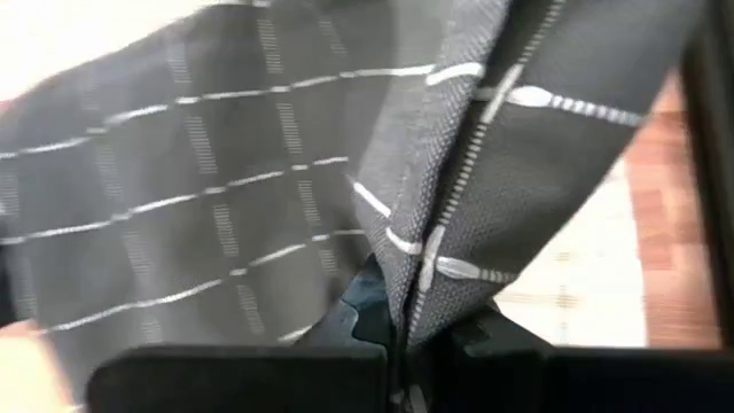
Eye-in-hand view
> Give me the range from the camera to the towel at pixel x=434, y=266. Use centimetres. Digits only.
6.9
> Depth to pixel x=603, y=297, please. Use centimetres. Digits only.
20.1
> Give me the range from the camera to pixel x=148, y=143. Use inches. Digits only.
8.0
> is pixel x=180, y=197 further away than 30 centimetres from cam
no
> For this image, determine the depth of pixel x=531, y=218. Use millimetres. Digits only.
69
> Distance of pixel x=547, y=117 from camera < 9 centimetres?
yes
